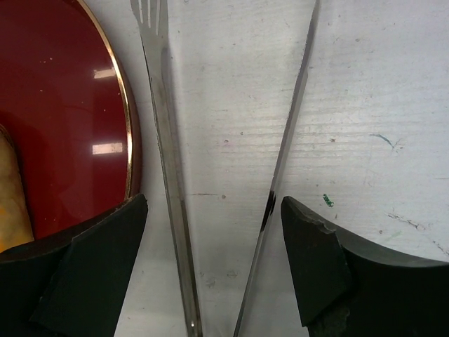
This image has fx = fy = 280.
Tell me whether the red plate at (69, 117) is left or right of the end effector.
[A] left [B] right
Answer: [A] left
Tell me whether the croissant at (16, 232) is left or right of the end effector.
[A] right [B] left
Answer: [B] left
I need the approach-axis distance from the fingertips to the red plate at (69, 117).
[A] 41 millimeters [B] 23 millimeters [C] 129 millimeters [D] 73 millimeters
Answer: [D] 73 millimeters
